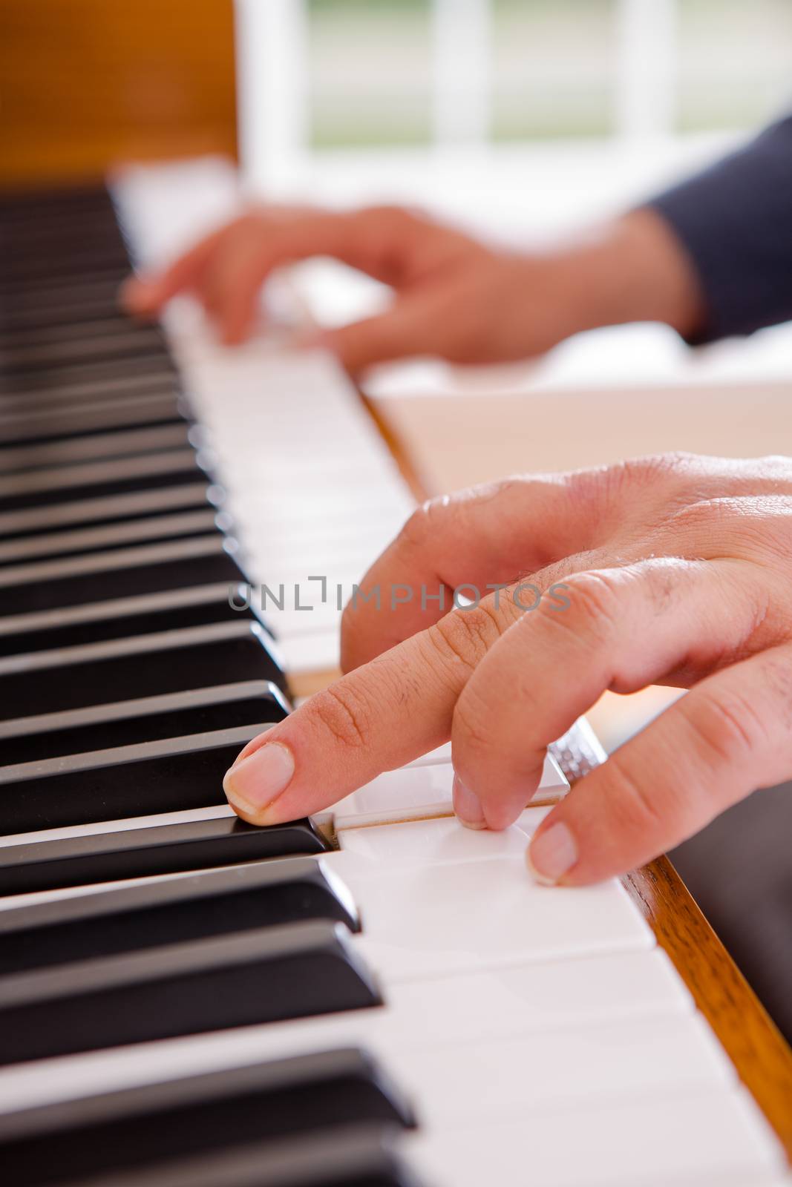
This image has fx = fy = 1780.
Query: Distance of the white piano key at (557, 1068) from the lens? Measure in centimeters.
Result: Approximately 26.9 centimeters.
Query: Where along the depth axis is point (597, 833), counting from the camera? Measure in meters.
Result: 0.296 meters, roughly.
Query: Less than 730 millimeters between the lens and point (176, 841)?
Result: Yes
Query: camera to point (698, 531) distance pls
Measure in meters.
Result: Point (698, 531) sits about 0.338 meters away.
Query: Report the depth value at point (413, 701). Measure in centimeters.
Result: About 32.2 centimeters from the camera.
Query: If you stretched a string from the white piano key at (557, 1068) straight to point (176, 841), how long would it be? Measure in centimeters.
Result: Roughly 8.3 centimeters.
